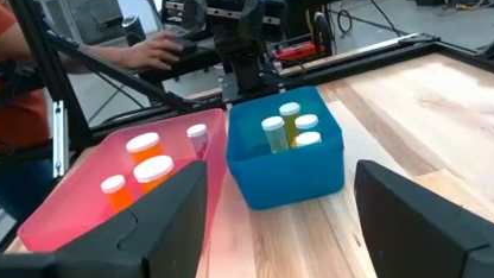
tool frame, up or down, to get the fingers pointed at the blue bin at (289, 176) Move down.
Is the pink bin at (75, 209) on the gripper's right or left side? Left, I think.
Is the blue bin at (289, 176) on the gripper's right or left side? Right, I think.
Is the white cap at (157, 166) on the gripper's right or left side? Left, I think.
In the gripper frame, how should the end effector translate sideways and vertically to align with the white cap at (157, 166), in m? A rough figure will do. Shift 0.10 metres left and 0.16 metres down.
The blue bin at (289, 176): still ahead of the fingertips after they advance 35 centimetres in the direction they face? No
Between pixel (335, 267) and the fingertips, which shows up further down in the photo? In the photo, pixel (335, 267) appears further down.
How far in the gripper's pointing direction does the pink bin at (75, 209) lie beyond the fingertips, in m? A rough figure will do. 0.28 metres forward.
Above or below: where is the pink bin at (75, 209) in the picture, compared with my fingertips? The pink bin at (75, 209) appears below the fingertips in the picture.
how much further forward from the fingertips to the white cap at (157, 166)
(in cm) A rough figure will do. About 30 centimetres.
